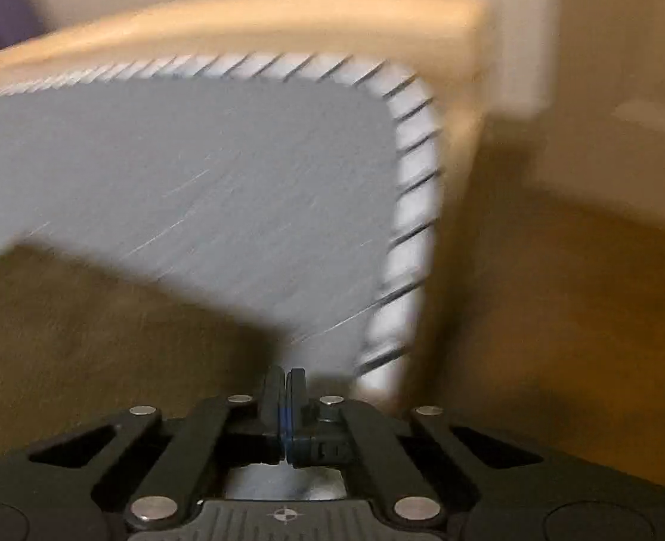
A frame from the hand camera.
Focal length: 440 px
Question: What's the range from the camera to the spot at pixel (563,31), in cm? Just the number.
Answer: 52.8

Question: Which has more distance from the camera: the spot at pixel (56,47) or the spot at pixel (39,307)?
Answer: spot at pixel (56,47)

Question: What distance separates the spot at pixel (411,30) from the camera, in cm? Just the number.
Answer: 27.3

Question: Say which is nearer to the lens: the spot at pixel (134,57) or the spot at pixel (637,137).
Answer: spot at pixel (134,57)

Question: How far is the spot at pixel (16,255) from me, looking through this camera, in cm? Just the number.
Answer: 24.8

